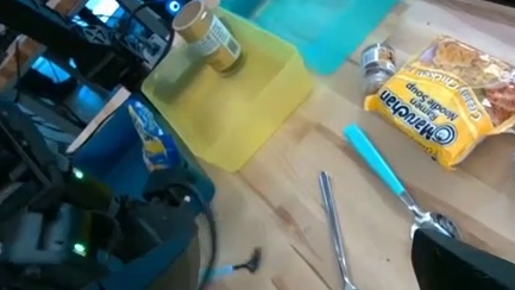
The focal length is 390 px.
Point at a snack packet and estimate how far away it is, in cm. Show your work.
Pixel: (454, 99)
Edge pixels: (414, 139), (492, 56)
Size in pixels = sqrt((492 - 414)**2 + (139 - 56)**2) = 114 px
Actual size ~ 10.7 cm
Depth = focal length * actual size / size in pixels = 390 * 10.7 / 114 = 36.6 cm
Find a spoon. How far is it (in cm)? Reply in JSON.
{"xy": [428, 219], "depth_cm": 36.0}
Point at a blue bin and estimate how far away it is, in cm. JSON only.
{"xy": [320, 10], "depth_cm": 59.3}
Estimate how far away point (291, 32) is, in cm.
60.6
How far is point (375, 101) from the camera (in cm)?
41.9
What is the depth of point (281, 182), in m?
0.486
